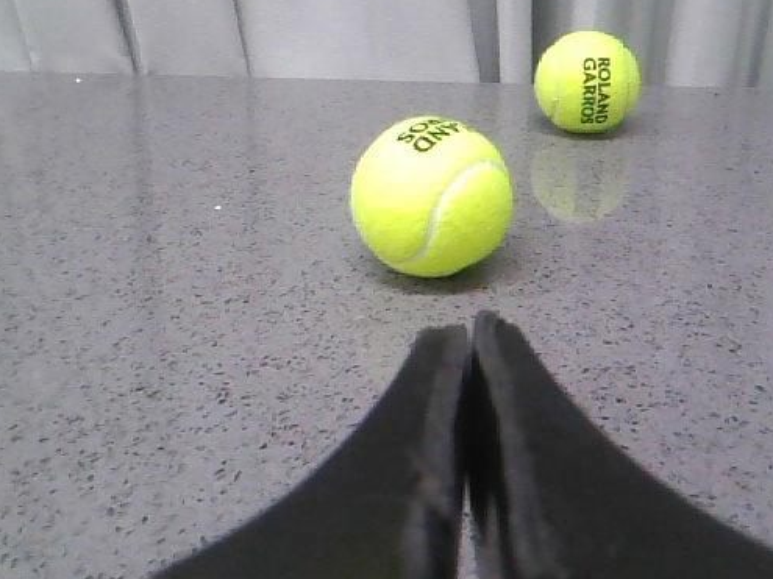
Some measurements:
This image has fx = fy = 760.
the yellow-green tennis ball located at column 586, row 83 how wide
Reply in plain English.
It measures about 6.9 centimeters.

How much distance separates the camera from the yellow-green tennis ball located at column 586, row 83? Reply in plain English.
49.0 centimeters.

